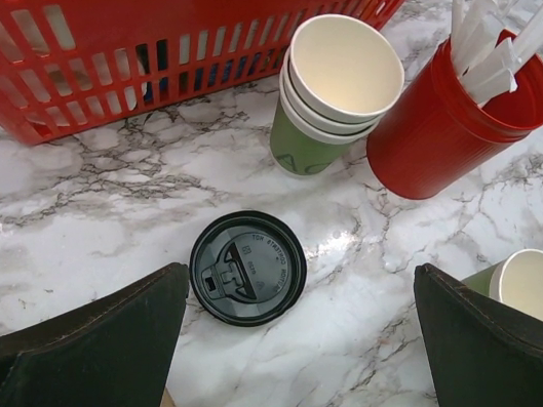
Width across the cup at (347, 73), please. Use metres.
0.088 metres
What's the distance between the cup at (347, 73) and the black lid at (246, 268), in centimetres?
17.2 centimetres
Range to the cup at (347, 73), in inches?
12.0 inches
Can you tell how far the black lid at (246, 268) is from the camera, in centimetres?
32.6 centimetres
